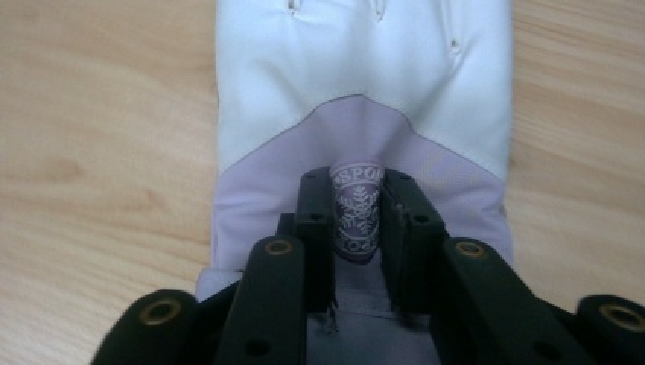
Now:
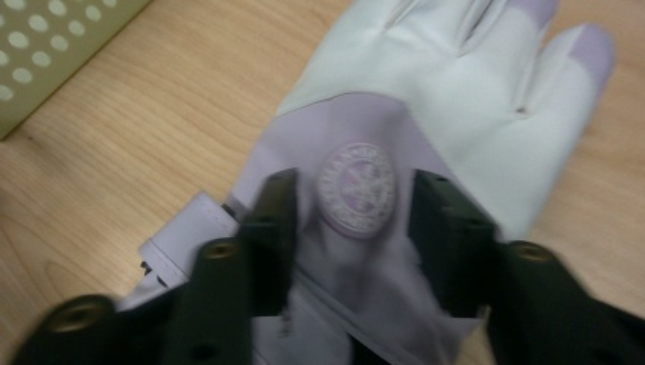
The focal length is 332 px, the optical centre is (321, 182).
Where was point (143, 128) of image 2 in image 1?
out of view
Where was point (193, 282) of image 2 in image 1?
on the gripper
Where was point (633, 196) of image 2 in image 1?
[111, 260]
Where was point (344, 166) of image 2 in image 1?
moved
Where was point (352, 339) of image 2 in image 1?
moved
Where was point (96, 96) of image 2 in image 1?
out of view
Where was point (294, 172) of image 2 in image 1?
moved
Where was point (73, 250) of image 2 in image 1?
out of view
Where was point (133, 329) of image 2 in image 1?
on the gripper
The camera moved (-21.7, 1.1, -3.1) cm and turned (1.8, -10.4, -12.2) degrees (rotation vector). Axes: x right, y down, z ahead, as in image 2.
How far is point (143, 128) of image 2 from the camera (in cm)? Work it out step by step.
Same point in image 1: out of view, so can't triangulate
Depth by eye ≈ 20.8 cm
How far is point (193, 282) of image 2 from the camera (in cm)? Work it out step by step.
Same point in image 1: it moves with the camera, so can't triangulate
Depth by eye ≈ 5.8 cm
